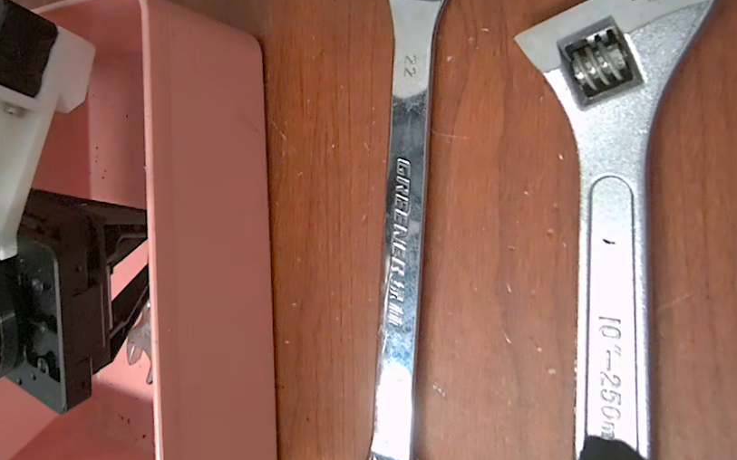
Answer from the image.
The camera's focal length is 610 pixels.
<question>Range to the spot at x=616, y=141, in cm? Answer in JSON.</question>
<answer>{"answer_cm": 21.1}</answer>
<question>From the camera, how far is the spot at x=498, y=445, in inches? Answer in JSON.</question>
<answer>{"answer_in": 10.1}</answer>
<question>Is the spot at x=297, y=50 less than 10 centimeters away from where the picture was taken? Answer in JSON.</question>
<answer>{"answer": false}</answer>
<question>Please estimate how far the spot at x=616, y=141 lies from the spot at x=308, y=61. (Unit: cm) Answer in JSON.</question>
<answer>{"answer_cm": 13.4}</answer>
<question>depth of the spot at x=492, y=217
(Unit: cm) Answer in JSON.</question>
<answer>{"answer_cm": 24.4}</answer>
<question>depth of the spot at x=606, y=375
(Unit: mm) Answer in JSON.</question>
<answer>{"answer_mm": 227}</answer>
